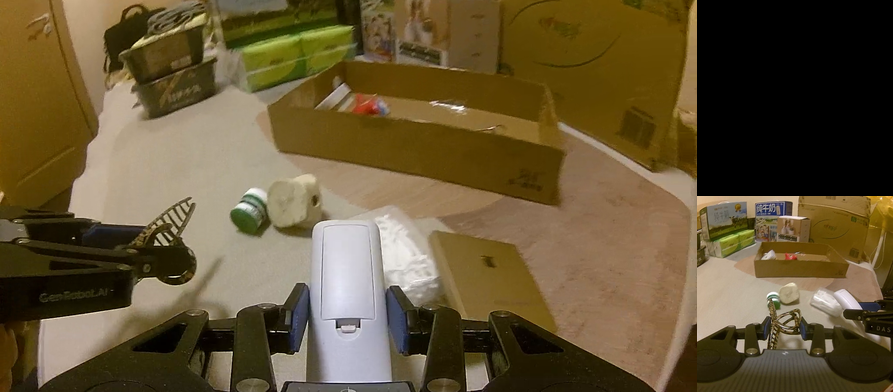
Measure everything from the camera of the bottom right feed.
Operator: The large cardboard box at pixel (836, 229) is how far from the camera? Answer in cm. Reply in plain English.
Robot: From where the picture was taken, the large cardboard box at pixel (836, 229) is about 49.5 centimeters away.
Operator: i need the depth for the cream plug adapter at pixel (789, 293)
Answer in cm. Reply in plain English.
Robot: Along the camera's viewing axis, the cream plug adapter at pixel (789, 293) is 27.4 centimeters out.
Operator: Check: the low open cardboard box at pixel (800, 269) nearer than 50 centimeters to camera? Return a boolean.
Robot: True
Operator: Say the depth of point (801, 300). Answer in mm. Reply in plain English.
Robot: From the viewpoint of this photo, point (801, 300) is 303 millimeters away.
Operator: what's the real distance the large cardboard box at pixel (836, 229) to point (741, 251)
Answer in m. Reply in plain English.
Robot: The large cardboard box at pixel (836, 229) and point (741, 251) are 0.528 meters apart.
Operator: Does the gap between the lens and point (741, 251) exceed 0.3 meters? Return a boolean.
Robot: True
